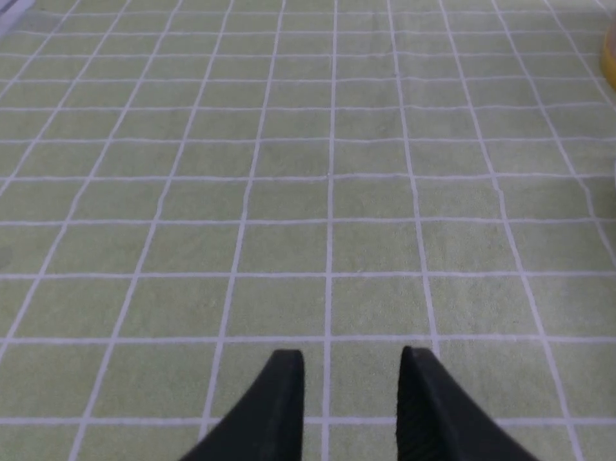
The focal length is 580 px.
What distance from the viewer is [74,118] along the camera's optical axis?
1.354ft

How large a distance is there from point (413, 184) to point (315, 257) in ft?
0.27

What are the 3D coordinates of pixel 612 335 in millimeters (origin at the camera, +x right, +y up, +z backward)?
(138, -48, -260)

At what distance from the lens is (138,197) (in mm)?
346

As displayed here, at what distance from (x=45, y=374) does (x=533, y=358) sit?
214mm

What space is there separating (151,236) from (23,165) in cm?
11.6

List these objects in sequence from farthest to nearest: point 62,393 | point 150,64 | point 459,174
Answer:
point 150,64 → point 459,174 → point 62,393

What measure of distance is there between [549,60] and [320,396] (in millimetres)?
341

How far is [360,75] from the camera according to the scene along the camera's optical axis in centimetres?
44.4

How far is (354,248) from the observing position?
0.31 metres

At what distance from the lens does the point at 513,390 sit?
24.1 cm

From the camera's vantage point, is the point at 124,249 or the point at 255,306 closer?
the point at 255,306

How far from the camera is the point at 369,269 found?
0.30 metres

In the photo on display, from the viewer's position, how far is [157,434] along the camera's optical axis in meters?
0.23

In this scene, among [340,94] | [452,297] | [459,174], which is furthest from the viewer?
[340,94]

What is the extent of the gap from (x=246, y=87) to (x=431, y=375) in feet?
1.20

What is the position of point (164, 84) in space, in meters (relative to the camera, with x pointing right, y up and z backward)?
(-0.107, 0.110, -0.443)

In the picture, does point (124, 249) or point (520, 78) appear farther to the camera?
point (520, 78)

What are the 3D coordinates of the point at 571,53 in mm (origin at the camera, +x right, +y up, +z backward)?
(208, 140, -457)

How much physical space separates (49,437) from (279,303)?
0.11 meters

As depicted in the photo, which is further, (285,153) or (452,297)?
(285,153)

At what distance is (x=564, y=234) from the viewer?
0.31 m

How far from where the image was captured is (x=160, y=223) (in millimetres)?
328
